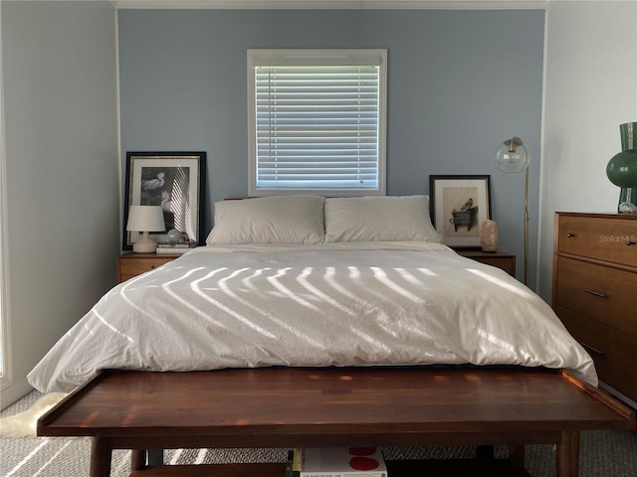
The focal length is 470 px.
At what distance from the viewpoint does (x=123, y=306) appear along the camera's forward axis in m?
1.67

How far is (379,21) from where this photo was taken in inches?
150

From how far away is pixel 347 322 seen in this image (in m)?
1.65

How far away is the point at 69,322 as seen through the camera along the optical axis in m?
3.18

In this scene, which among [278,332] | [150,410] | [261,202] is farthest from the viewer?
[261,202]

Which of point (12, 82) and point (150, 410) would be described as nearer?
point (150, 410)

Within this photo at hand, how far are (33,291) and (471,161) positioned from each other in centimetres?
329

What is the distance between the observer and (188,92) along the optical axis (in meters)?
3.86

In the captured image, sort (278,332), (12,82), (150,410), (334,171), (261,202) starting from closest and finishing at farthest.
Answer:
(150,410), (278,332), (12,82), (261,202), (334,171)

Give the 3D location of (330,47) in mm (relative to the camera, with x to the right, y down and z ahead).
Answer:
(101, -1555, 3832)

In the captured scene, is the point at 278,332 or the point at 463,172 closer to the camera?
the point at 278,332

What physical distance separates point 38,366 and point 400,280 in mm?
1333

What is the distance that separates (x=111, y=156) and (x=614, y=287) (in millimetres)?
3539

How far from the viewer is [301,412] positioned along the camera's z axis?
4.50 ft

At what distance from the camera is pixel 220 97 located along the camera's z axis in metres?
3.87

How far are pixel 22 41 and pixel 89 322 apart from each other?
1.91m

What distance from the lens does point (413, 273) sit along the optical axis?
1.89 meters

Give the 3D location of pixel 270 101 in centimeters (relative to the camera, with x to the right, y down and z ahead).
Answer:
(-40, -113, 391)

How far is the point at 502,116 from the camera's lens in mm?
3879

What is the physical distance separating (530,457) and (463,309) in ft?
2.75

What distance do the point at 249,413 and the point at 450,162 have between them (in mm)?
3065

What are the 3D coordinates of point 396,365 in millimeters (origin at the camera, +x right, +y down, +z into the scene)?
(277, 450, 1673)

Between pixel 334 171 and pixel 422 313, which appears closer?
pixel 422 313
